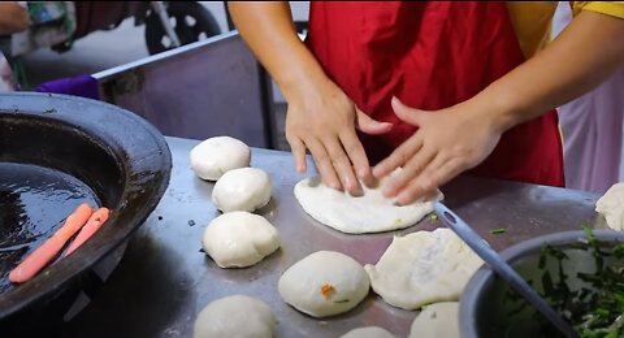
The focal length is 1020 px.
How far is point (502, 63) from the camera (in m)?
1.341
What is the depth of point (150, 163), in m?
1.207
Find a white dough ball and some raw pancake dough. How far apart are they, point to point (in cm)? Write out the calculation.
White dough ball: at (324, 284), depth ≈ 114.4 cm
Raw pancake dough: at (359, 208), depth ≈ 131.3 cm
Offset across the image ≈ 9.2 cm
Depth offset = 131.3 − 114.4 = 16.9 cm
Distance = √(offset across the image² + depth offset²) = √(9.2² + 16.9²) = 19.2 cm
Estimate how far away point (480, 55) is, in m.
1.334
